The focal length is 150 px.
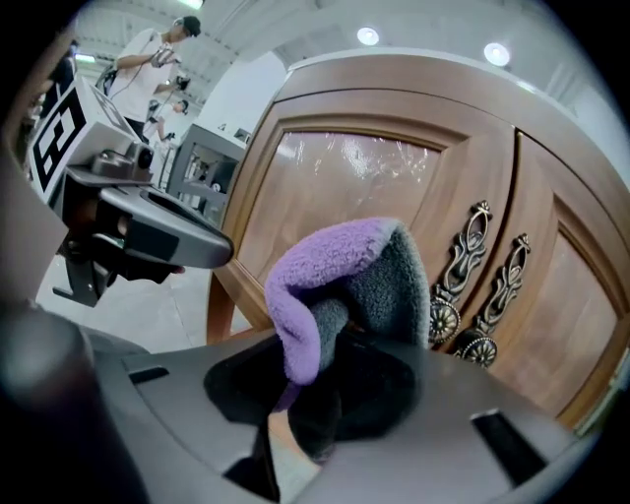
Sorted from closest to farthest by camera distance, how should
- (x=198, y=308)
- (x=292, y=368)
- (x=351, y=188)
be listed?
(x=292, y=368), (x=351, y=188), (x=198, y=308)

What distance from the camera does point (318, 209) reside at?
125 millimetres

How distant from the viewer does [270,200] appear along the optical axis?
0.518 ft

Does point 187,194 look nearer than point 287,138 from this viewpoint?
No

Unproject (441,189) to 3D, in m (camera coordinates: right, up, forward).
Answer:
(0.079, 0.041, 0.073)

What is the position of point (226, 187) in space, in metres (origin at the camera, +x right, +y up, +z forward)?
(-1.351, 1.019, 1.957)

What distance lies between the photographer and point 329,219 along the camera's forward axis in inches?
4.69

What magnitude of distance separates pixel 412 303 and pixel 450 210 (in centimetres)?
6.0

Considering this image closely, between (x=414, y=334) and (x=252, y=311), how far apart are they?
16.2 cm

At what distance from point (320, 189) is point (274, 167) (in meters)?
0.077

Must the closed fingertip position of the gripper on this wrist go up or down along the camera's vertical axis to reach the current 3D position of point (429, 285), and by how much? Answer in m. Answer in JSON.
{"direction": "up", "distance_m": 0.034}

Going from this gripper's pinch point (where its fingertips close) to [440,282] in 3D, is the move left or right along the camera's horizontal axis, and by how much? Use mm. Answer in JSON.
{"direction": "right", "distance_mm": 79}

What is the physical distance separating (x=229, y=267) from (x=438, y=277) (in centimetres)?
22.7

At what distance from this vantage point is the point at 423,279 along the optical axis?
6.6cm

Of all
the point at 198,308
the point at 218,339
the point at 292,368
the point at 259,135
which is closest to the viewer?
the point at 292,368

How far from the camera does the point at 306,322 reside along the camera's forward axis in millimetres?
71

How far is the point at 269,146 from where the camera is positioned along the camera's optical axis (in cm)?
15.7

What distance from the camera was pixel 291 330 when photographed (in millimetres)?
70

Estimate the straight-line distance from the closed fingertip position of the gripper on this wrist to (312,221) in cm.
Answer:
8.4

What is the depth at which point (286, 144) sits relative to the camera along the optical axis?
14.8cm

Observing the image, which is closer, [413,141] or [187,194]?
[413,141]

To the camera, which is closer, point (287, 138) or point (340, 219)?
point (340, 219)

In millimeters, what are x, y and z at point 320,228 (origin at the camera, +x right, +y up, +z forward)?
(4, 21, 123)

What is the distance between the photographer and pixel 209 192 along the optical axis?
0.726m

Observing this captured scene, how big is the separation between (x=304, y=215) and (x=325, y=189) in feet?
0.096

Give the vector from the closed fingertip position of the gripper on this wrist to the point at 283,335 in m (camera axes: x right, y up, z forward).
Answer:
(-0.010, 0.010, -0.034)

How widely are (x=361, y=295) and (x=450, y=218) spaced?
0.235ft
